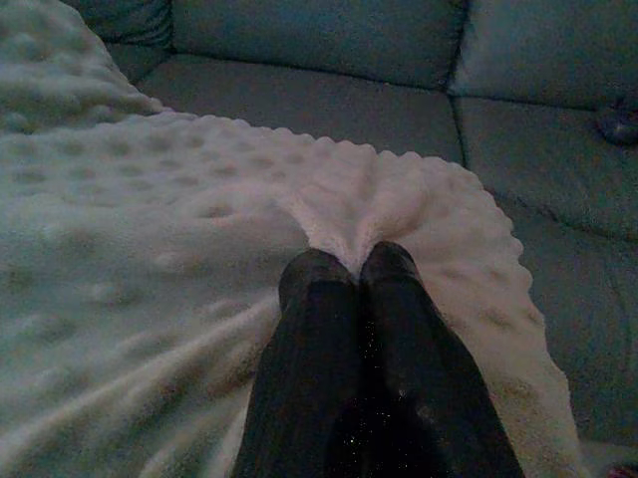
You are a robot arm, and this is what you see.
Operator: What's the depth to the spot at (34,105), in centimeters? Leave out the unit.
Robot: 15.3
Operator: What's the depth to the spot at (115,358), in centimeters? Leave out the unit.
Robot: 8.7
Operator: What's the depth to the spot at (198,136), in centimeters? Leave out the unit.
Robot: 17.1
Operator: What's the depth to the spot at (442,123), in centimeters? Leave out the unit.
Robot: 69.1
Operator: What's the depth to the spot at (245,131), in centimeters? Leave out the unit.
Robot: 18.6
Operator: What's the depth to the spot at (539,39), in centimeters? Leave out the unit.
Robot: 66.0
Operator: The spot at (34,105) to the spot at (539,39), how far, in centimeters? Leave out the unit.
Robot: 74.2
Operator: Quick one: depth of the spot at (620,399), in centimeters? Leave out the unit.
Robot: 38.0
